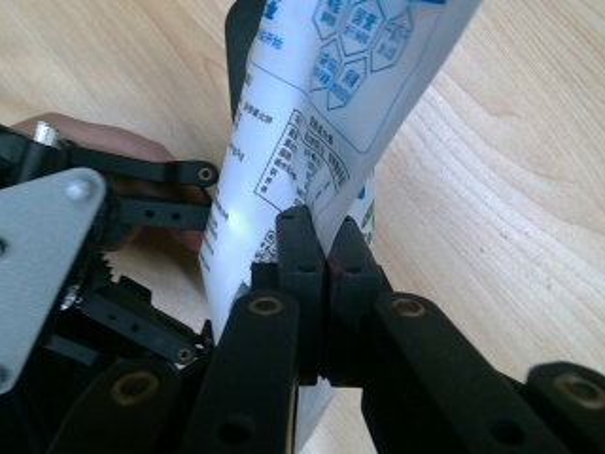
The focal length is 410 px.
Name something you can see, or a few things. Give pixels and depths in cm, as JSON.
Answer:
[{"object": "pouch", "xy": [322, 93], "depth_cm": 10.0}]

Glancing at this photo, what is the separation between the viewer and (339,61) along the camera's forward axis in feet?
0.31

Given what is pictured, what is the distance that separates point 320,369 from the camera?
3.38 inches

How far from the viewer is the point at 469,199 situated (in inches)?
10.39

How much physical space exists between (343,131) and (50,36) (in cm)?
25.8

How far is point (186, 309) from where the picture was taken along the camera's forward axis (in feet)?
0.85

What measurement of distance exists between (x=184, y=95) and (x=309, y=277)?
21.6 cm

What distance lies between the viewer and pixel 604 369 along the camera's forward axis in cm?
26.7

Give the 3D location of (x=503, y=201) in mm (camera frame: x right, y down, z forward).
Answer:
(126, -16, 265)

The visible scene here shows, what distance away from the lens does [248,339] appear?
0.208 ft

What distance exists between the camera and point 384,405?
0.07 meters

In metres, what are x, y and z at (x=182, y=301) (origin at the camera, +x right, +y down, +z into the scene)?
(-0.077, 0.048, 0.258)

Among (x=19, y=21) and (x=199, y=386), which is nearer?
(x=199, y=386)

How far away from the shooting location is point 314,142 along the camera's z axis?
0.364ft

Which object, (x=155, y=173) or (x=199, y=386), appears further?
(x=155, y=173)

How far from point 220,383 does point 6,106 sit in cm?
28.9

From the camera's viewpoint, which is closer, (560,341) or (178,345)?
(178,345)

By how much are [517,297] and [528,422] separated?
240mm
